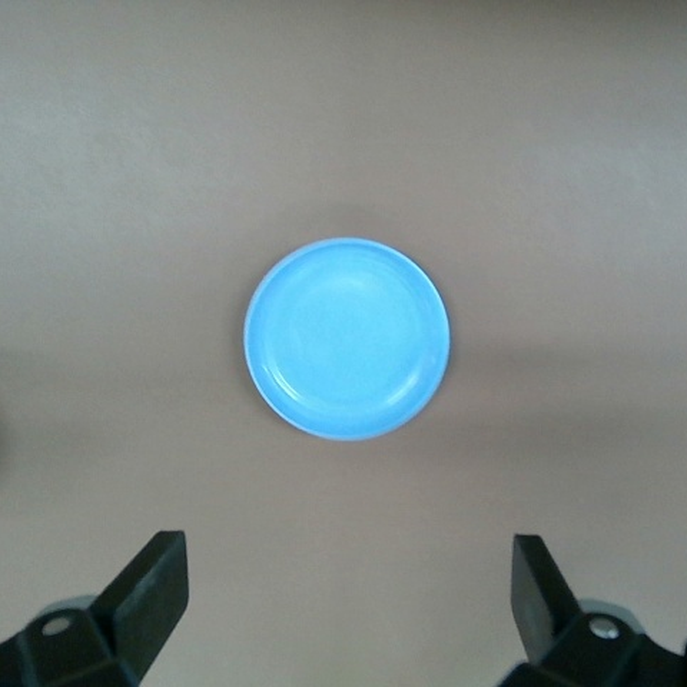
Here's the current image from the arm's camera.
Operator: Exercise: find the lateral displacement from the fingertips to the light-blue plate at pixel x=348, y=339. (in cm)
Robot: 2.8 centimetres to the left
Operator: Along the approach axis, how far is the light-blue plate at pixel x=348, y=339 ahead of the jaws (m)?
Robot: 0.396 metres
